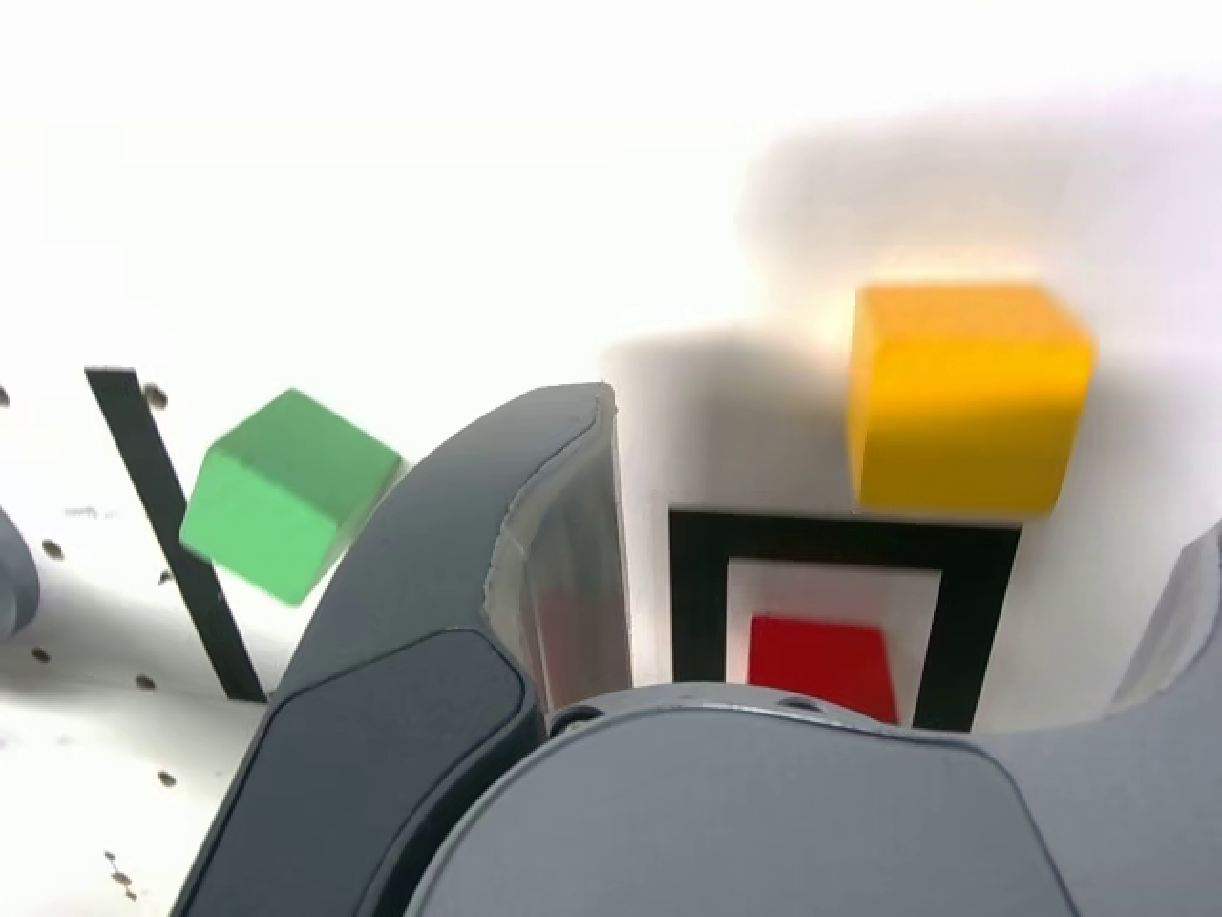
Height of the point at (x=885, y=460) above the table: 3.9 cm
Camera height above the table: 18.8 cm
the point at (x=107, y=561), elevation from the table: 0.0 cm
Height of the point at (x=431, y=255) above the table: 0.0 cm
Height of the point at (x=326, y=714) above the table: 14.5 cm
